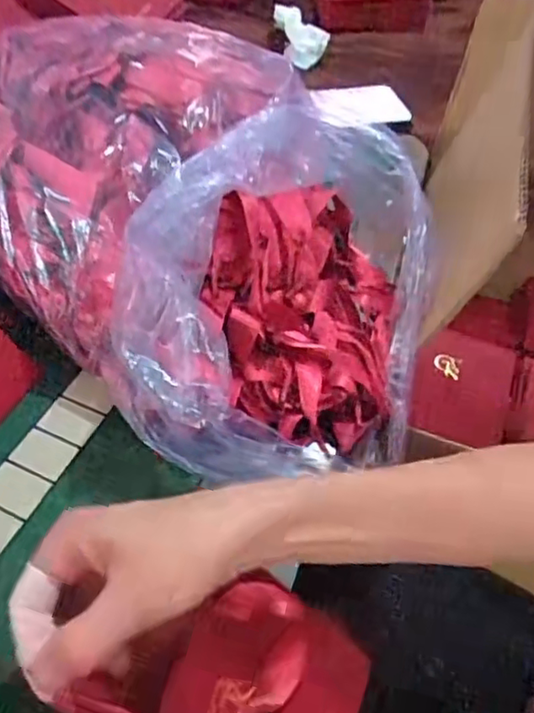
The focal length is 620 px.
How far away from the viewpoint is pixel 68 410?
439 millimetres

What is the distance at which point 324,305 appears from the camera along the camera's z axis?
0.457m

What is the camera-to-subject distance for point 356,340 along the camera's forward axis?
46.8cm

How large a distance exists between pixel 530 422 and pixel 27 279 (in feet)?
1.874

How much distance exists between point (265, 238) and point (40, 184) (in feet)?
0.533

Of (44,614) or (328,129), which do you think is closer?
(44,614)

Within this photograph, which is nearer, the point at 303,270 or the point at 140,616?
the point at 140,616

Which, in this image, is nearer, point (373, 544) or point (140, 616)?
point (140, 616)

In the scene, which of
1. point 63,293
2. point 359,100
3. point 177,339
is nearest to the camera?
point 177,339

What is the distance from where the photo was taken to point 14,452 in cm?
41.3

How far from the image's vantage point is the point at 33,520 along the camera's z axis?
379 mm

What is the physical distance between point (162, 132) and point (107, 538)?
298 mm

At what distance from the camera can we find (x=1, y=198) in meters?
0.450

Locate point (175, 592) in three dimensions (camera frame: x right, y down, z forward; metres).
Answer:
(-0.042, 0.108, 0.275)

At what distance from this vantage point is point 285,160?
427 millimetres

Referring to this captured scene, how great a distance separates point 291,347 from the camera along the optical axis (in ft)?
1.417

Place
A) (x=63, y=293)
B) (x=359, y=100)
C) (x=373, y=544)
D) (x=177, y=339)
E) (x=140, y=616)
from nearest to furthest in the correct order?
1. (x=140, y=616)
2. (x=373, y=544)
3. (x=177, y=339)
4. (x=63, y=293)
5. (x=359, y=100)

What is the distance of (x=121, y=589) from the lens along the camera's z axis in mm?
271

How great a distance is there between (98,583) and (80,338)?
0.668 feet

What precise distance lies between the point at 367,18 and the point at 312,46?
0.469ft

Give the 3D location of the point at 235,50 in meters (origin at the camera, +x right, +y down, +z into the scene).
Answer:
(-0.027, -0.246, 0.523)

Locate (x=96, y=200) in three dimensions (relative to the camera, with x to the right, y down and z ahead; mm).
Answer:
(-114, -103, 417)

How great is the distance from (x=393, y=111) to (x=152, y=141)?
38.7cm
